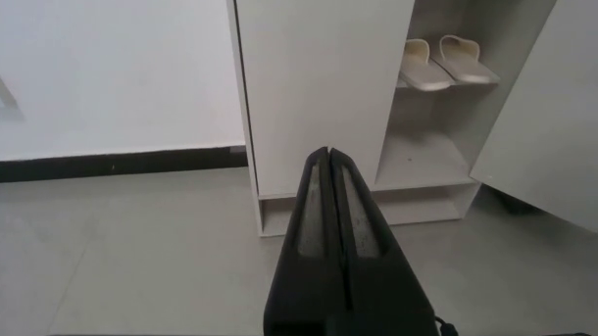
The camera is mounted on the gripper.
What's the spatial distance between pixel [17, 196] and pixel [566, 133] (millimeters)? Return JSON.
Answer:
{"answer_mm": 1167}
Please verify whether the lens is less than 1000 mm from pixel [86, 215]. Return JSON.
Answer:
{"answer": true}
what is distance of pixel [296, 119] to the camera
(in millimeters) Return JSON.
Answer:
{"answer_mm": 496}
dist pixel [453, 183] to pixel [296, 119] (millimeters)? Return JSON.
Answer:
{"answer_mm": 379}
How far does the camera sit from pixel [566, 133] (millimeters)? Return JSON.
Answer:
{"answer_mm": 521}
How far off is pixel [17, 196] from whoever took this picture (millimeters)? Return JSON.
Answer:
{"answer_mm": 789}
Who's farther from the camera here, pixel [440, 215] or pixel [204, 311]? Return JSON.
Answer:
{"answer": "pixel [440, 215]"}
